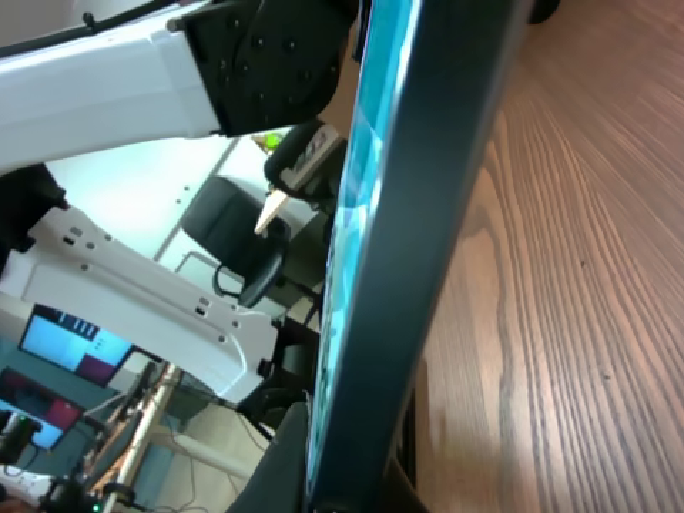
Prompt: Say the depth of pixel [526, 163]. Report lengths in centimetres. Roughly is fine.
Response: I'd say 52 centimetres.

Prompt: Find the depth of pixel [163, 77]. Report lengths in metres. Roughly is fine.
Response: Estimated at 0.21 metres.

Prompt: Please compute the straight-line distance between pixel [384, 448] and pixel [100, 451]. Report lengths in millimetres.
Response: Roughly 2066 millimetres in a straight line.

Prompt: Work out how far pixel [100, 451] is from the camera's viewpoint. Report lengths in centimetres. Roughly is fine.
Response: Its depth is about 175 centimetres.

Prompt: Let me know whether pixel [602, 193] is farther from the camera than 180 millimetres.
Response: yep

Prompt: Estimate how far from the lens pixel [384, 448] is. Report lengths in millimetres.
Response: Pixel [384, 448] sits about 54 millimetres away.

